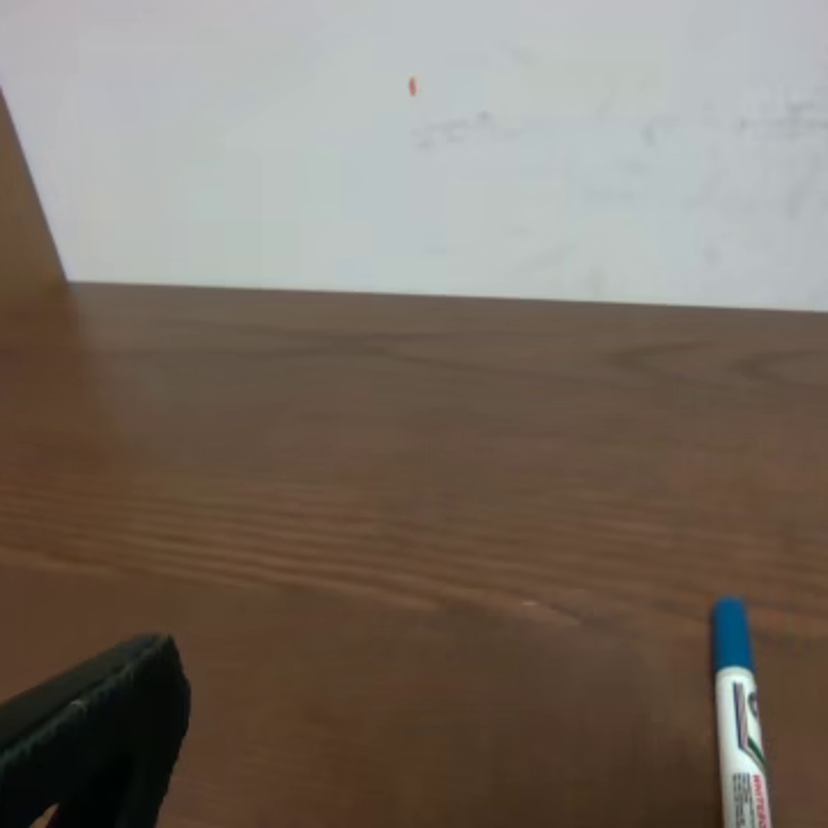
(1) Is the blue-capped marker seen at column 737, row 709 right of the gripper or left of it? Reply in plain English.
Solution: Relative to the end effector, the blue-capped marker seen at column 737, row 709 falls on the right.
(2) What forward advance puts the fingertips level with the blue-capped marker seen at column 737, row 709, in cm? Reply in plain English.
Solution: Moving straight along its axis, the tool tip reaches the level of the blue-capped marker seen at column 737, row 709 after 12.0 cm.
